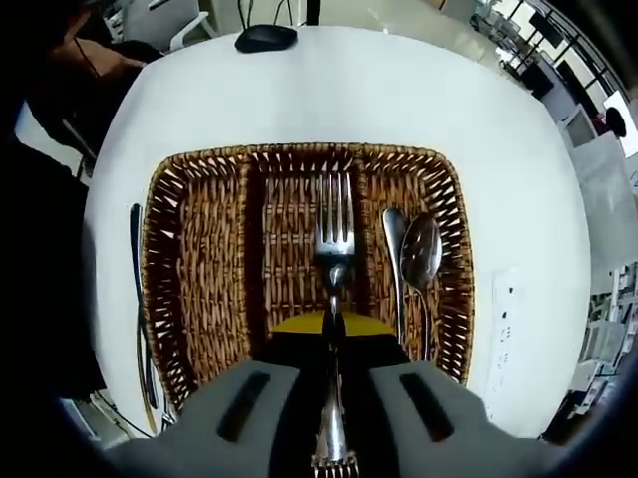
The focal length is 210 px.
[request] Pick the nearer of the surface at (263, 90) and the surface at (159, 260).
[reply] The surface at (159, 260).
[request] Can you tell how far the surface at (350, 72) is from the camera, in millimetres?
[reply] 234 mm.
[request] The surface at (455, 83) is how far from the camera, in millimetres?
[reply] 264 mm.
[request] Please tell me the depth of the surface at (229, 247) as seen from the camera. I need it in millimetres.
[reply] 166 mm.
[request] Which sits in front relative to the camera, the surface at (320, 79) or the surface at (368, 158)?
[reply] The surface at (368, 158).
